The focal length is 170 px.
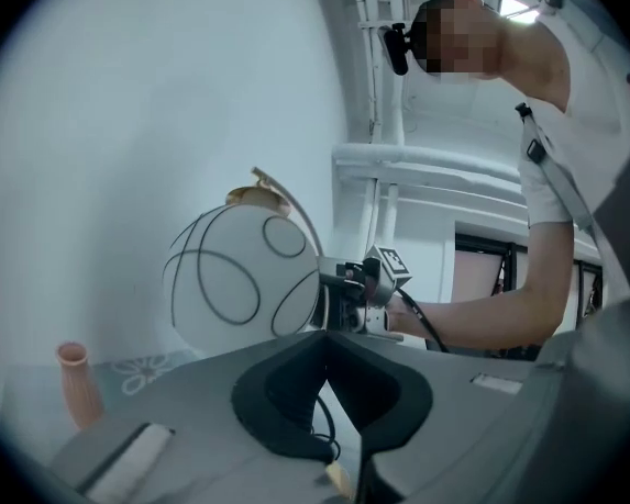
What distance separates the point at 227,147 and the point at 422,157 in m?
1.214

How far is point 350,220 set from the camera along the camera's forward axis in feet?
5.106

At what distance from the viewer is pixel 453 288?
1.332 meters

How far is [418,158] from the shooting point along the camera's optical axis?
96.2 cm

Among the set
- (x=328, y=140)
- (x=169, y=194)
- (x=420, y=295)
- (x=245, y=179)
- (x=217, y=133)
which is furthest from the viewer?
(x=420, y=295)

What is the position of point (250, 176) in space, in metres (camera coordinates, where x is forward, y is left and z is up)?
(0.497, 0.216, 0.250)

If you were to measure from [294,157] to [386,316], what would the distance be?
0.762m

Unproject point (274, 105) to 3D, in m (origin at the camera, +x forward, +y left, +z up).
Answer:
(0.496, 0.159, 0.561)

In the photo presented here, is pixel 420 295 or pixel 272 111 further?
pixel 420 295

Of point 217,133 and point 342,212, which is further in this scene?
point 342,212

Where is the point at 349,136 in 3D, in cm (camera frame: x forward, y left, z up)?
(154.0, -36.9, 124.8)

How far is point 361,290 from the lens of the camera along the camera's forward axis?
22.4 cm

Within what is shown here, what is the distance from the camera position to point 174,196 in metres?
0.288

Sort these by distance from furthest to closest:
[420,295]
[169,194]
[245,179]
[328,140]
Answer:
[420,295] → [328,140] → [245,179] → [169,194]

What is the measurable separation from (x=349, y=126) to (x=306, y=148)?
1.132 meters

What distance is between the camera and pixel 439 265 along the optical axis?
1.228 meters

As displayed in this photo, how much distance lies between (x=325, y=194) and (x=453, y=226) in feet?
3.957

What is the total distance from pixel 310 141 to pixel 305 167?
169 mm

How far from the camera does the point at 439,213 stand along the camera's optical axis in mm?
1307

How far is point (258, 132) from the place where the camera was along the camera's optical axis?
0.473 metres

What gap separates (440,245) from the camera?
125.7 centimetres

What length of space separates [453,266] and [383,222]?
2.435 feet

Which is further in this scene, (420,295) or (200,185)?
(420,295)
